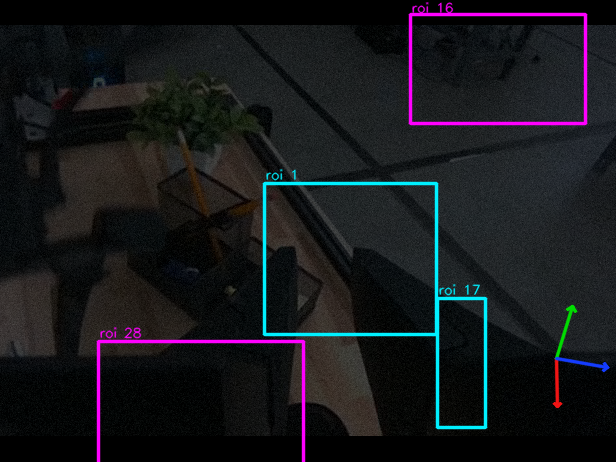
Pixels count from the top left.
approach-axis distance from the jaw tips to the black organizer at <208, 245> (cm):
35
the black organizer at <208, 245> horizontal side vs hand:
left
